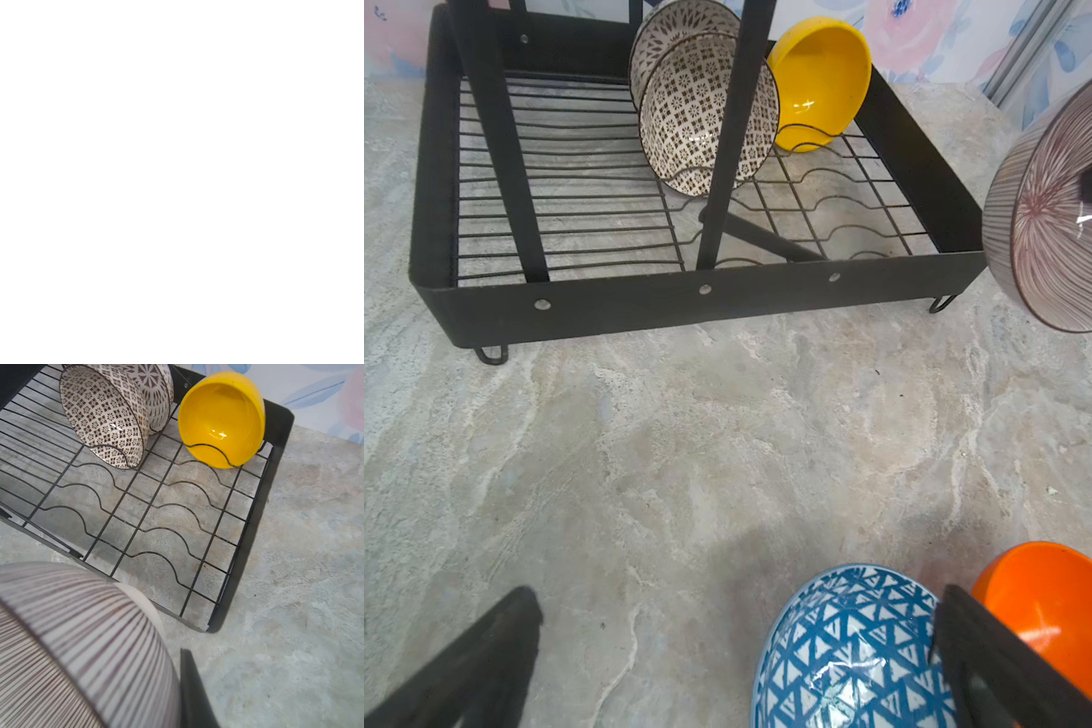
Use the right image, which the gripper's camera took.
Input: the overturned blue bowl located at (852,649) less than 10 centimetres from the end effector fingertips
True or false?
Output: False
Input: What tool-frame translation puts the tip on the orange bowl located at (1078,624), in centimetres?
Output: Right: 20.1 centimetres, then down: 14.1 centimetres, then forward: 8.7 centimetres
